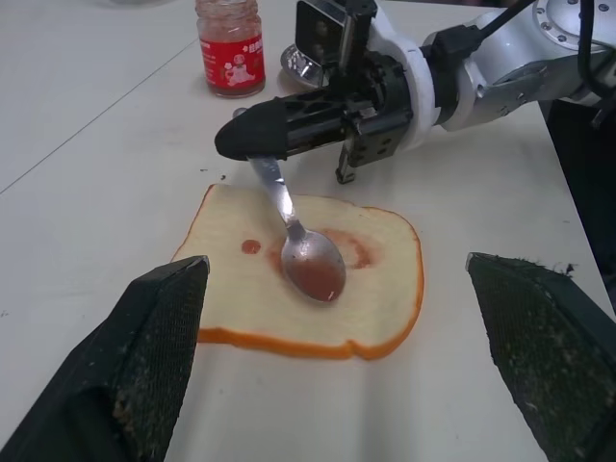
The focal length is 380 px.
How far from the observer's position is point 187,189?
0.265 meters

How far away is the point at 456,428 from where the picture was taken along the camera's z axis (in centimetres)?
16.1

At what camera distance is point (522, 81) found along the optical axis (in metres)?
0.219

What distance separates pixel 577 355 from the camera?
6.3cm

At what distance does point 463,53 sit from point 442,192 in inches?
3.67

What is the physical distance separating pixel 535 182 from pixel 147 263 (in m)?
0.273

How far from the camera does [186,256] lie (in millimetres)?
214

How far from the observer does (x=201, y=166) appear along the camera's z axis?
0.928 ft

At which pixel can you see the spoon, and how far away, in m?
(310, 266), 0.189 m

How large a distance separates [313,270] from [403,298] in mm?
50

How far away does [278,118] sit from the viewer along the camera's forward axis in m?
0.198

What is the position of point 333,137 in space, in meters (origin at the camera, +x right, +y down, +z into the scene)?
(0.014, -0.053, 0.211)

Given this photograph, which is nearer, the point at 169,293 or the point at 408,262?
the point at 169,293

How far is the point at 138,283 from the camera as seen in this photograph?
0.077 m

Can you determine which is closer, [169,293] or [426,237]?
[169,293]

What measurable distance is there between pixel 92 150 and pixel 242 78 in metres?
0.144

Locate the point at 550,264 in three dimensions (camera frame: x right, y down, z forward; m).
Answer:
(0.145, 0.019, 0.224)
